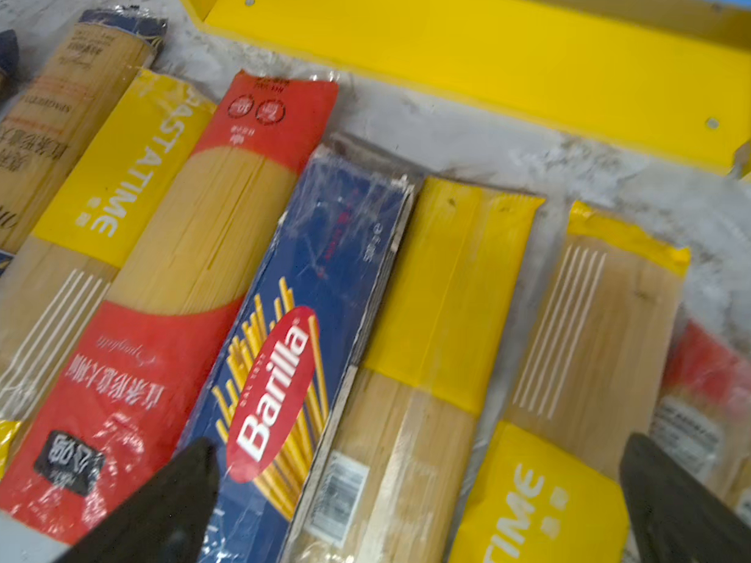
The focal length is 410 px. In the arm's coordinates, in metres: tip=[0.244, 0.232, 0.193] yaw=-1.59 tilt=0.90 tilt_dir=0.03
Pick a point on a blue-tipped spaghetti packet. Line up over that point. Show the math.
Blue-tipped spaghetti packet: at (269, 405)
Spot straight below the gripper: (436, 437)
Gap right in the picture ≈ -0.086 m
Gap up in the picture ≈ 0.016 m
Picture right, in the arm's axes = (cos(yaw), sin(yaw)) = (cos(-1.59), sin(-1.59)) = (-0.019, -1.000)
Picture up, in the arm's axes = (-sin(yaw), cos(yaw)) = (1.000, -0.019)
Move = gap right × picture right + gap up × picture up = -0.086 × (-0.019, -1.000) + 0.016 × (1.000, -0.019) = (0.018, 0.086) m
Goal = tip + move = (0.244, 0.232) + (0.018, 0.086) = (0.262, 0.318) m
Distance to move = √(0.018² + 0.086²) = 0.088 m
Already lined up (within 0.02 m)? 0.088 ≥ 0.02, so no
